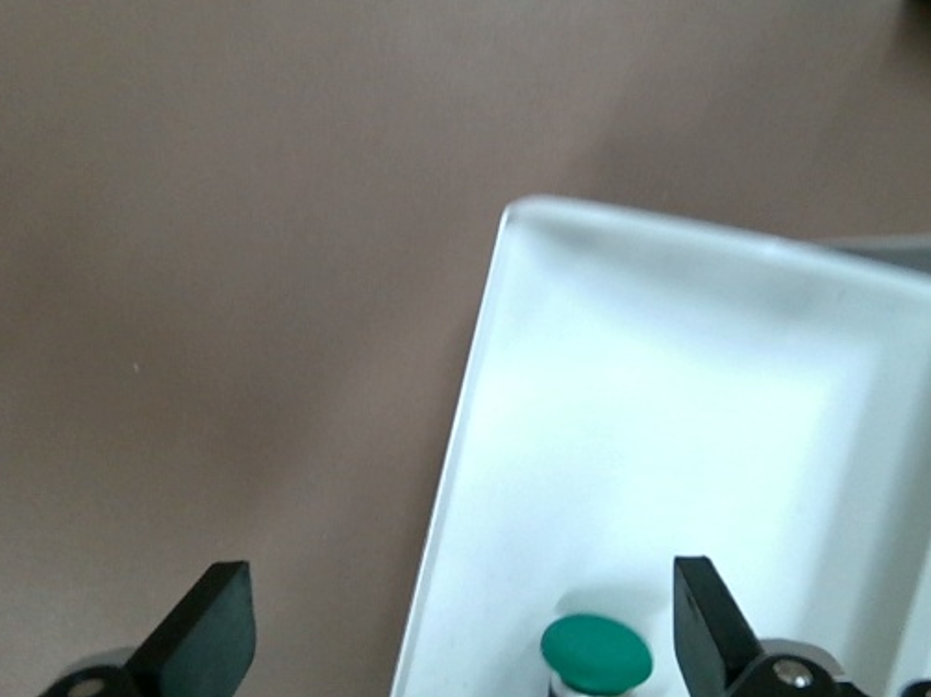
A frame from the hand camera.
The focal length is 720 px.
Prompt: Suppose the button at [596, 655] is slid to the left in the camera's view while the gripper stays still. Relative to the gripper, is the button at [596, 655] moving away from it or toward it?
Response: Toward it

Prompt: Seen from the camera, would moving rightward make the gripper's sideways miss of the button at [596, 655] worse?
Response: No

Prompt: Which side of the image is free of the drawer at [654, 402], right or left?
Response: Left

